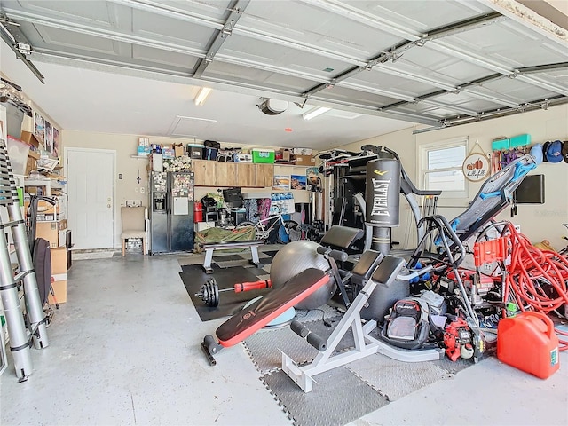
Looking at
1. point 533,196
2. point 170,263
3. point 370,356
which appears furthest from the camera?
point 170,263

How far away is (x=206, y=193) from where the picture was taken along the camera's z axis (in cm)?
809

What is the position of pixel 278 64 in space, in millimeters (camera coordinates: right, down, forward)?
(-51, -1302, 2672)

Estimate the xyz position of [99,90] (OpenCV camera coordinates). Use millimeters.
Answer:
(-2572, -1704, 4262)

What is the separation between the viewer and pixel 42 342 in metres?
2.59

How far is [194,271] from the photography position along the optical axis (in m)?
5.35

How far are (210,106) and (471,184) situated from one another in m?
4.67

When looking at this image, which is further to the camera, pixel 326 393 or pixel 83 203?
pixel 83 203

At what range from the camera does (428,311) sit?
2600mm

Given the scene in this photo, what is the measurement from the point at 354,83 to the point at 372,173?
93 cm

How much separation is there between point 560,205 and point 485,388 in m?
3.45

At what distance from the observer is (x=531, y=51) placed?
8.18ft

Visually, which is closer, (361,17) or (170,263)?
(361,17)

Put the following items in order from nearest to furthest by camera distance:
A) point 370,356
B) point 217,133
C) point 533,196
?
point 370,356 < point 533,196 < point 217,133

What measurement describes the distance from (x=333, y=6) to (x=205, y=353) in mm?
2670

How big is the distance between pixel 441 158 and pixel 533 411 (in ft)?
16.2

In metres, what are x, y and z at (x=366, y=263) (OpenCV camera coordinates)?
(0.62, 0.38, 2.30)

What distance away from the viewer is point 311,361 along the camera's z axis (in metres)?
2.42

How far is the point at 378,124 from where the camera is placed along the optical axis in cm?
618

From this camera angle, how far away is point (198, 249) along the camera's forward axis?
726 cm

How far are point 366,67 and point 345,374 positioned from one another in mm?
2503

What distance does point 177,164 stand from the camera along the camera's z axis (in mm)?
7234

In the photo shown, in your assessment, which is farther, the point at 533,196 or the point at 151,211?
the point at 151,211
